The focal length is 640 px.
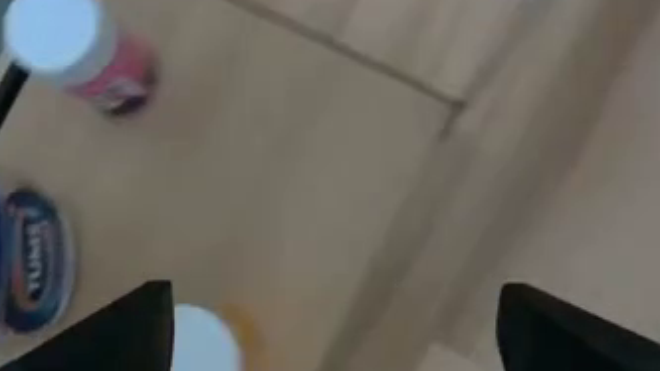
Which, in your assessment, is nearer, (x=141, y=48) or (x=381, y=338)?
(x=141, y=48)

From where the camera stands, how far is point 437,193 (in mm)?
345

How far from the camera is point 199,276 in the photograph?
0.983ft

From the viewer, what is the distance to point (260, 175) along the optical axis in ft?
1.00

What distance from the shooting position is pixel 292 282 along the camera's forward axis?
0.30 m

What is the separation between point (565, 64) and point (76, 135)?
0.26 m

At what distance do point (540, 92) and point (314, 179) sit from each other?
0.14 m

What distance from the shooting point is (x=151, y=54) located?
12.32 inches

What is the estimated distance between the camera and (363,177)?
30.2 cm

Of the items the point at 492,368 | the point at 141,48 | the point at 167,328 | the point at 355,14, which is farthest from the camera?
the point at 355,14

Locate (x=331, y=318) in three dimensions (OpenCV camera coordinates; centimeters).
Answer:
(0.0, 6.1, 29.5)

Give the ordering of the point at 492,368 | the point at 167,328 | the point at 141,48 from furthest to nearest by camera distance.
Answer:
the point at 492,368 > the point at 141,48 > the point at 167,328

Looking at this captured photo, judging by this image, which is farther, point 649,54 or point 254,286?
point 649,54

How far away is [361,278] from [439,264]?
0.198 ft

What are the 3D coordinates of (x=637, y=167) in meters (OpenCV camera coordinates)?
(0.158, -0.009, 0.342)

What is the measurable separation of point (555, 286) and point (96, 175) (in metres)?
0.24

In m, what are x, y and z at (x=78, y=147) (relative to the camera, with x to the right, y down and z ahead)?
(-0.124, -0.018, 0.308)

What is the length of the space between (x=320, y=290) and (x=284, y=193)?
48mm

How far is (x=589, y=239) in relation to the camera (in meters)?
0.34

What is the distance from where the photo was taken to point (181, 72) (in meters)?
0.31

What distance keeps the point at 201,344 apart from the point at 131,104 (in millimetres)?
127

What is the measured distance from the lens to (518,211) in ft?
1.12

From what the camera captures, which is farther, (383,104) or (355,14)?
(355,14)
